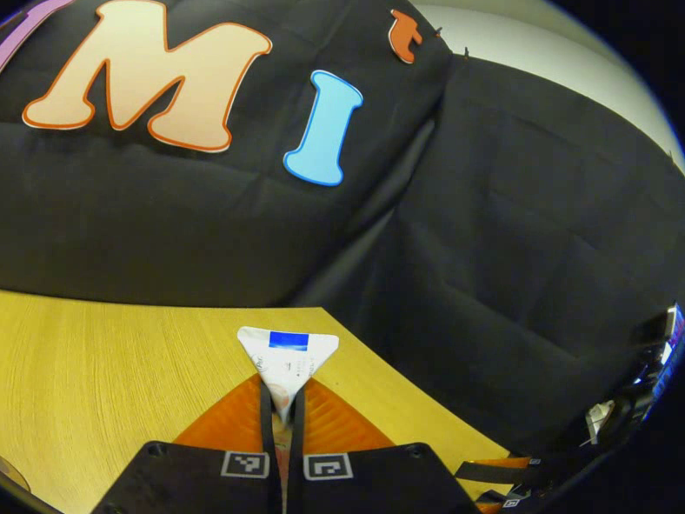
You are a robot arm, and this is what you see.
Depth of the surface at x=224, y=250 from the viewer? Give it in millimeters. 547
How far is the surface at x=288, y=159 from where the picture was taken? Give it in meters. 0.545
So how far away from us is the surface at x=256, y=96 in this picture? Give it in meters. 0.422
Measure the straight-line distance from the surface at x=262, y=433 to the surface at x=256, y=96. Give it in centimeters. 55.3
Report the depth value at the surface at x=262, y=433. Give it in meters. 0.078
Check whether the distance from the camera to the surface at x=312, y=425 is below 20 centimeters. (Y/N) Y.
